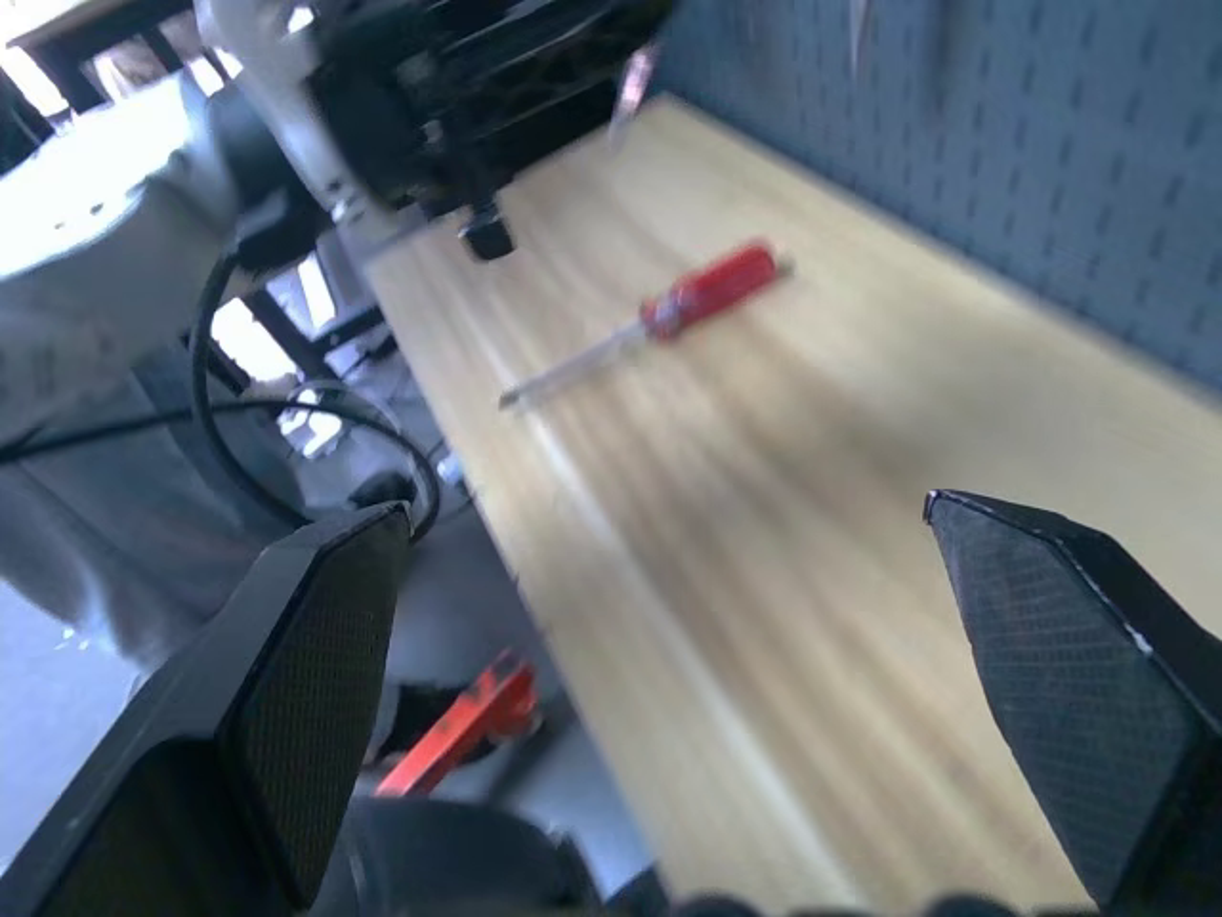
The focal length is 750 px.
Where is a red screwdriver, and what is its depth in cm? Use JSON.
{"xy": [711, 291], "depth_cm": 43.5}
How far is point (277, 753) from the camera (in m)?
0.066
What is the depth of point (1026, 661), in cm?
8.1
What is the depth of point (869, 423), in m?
0.359
